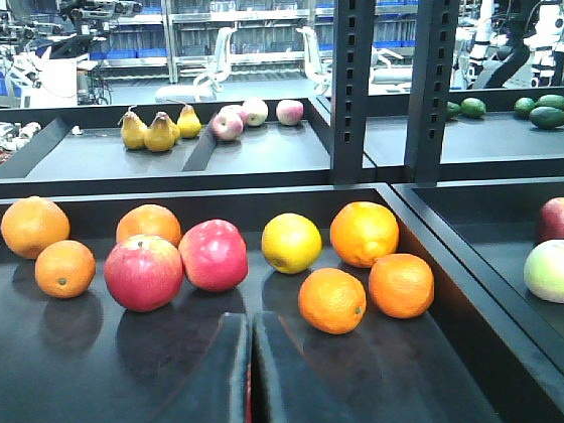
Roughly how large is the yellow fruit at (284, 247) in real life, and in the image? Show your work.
Physical size ≈ 8.2 cm
Edges: (269, 263), (311, 221)
Apparent size = √((311 - 269)² + (263 - 221)²) = 59 px
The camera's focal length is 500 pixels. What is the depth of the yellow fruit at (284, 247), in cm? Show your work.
Distance = focal length × physical size / apparent size = 500 × 8.2 / 59 = 69.5 cm
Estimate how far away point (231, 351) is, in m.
0.095
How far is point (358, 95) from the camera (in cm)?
78.6
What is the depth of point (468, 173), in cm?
89.5
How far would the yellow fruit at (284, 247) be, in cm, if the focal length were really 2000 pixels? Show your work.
Distance = focal length × physical size / apparent size = 2000 × 8.2 / 59 = 278.0 cm
